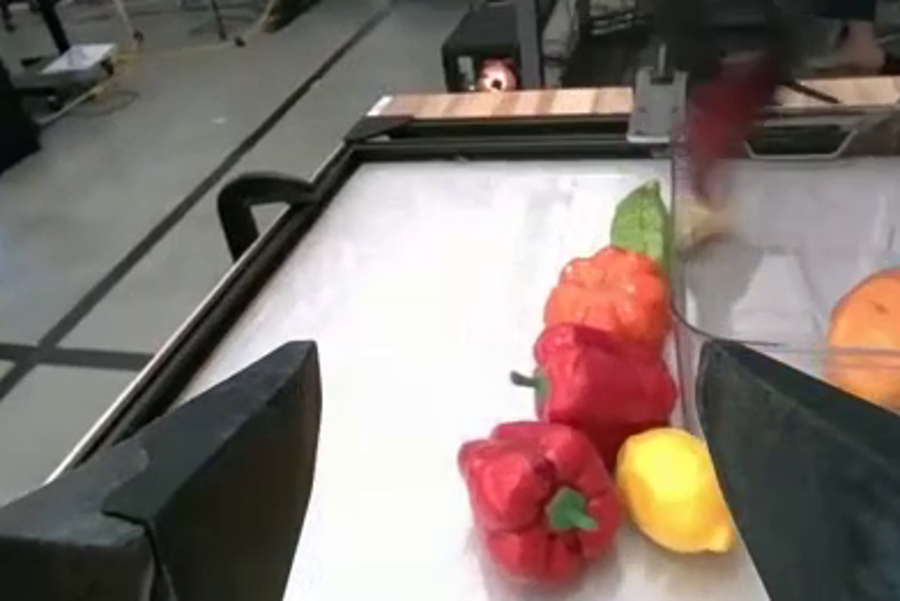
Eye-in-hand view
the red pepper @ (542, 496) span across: 0.066 meters
